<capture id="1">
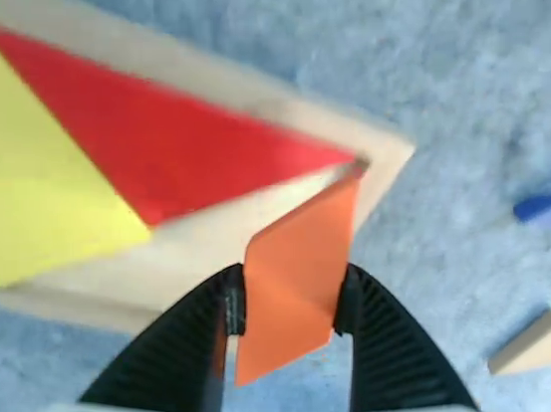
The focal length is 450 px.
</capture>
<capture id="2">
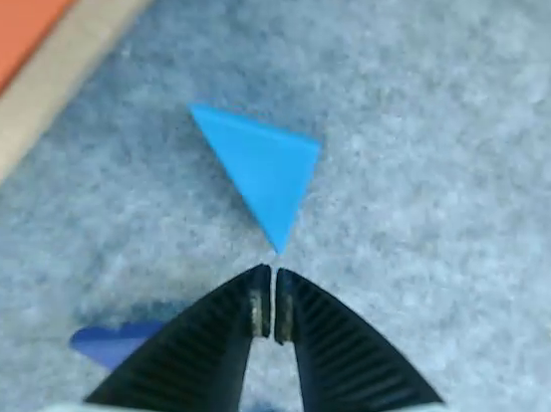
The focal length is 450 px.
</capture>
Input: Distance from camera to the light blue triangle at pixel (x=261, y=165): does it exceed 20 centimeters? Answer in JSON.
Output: {"answer": false}
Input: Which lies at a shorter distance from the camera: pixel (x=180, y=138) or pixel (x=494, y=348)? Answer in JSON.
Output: {"answer": "pixel (x=180, y=138)"}
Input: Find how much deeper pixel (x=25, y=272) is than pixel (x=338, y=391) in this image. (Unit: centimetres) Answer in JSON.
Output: {"answer_cm": 6}
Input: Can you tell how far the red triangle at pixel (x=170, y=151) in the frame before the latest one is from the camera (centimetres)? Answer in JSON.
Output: {"answer_cm": 13}
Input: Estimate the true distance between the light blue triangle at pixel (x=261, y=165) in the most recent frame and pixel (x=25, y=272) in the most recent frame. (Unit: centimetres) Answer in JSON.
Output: {"answer_cm": 8}
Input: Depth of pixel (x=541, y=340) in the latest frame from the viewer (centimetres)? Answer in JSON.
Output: {"answer_cm": 15}
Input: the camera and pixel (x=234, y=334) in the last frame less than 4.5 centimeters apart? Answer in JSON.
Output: {"answer": false}
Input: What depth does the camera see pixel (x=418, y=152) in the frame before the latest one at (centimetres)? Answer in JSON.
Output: {"answer_cm": 14}
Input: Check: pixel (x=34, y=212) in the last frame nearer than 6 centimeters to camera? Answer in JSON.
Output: {"answer": false}
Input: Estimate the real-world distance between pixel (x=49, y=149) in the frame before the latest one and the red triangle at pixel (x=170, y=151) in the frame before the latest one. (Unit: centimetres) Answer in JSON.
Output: {"answer_cm": 3}
